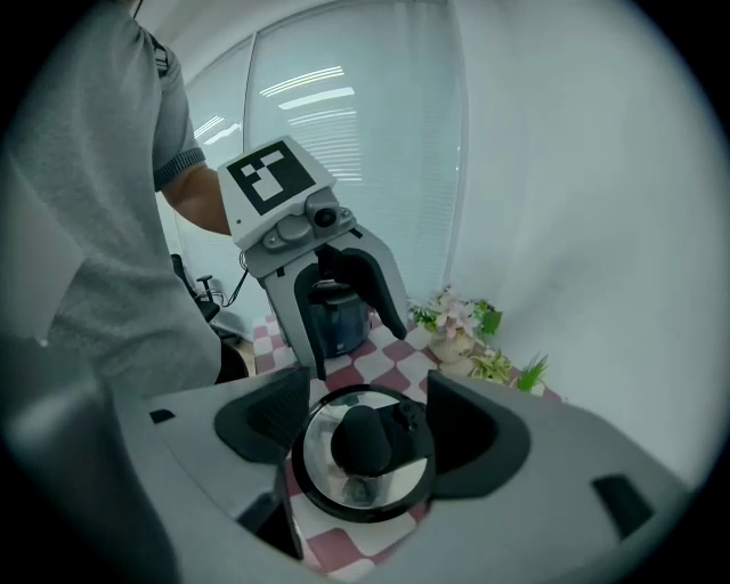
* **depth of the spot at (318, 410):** 10.4 inches
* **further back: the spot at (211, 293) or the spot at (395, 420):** the spot at (211, 293)
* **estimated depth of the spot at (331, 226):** 5.3 inches
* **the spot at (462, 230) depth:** 24.9 inches
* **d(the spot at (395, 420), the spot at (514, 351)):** 23.2 inches
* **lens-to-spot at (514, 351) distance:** 20.1 inches
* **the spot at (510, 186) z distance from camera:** 19.6 inches
